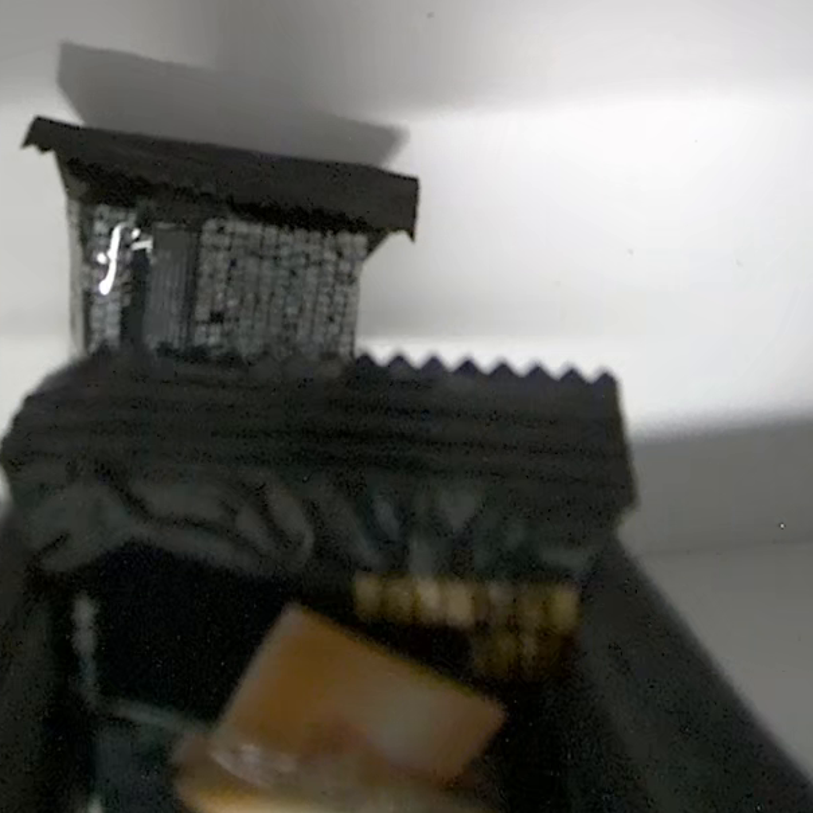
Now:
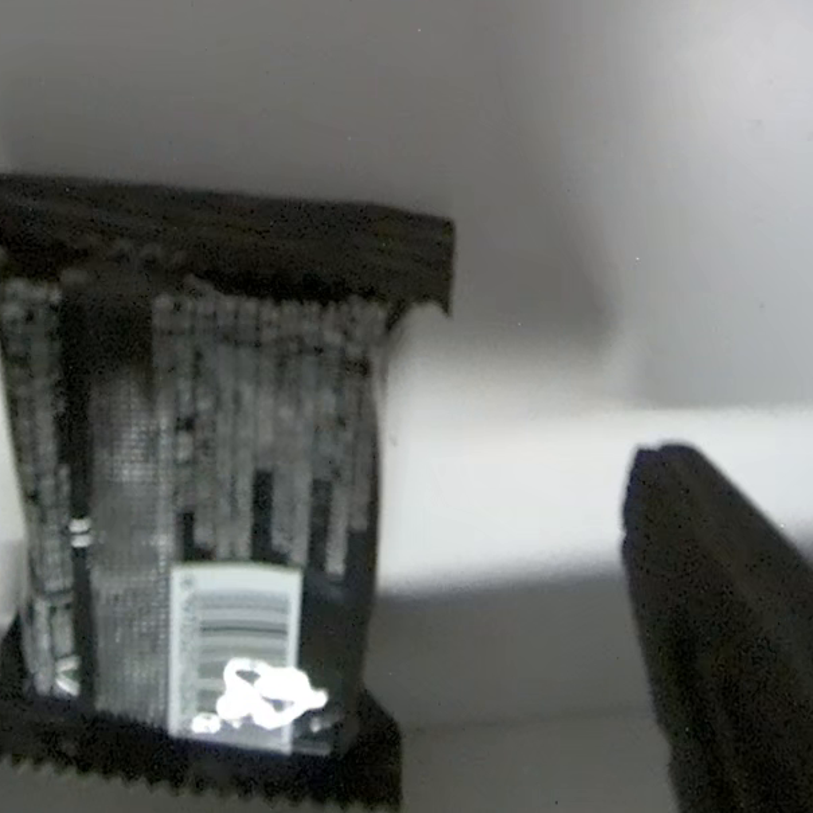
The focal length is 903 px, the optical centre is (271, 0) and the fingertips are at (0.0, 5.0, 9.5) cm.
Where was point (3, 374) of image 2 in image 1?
[85, 275]
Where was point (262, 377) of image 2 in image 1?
[276, 283]
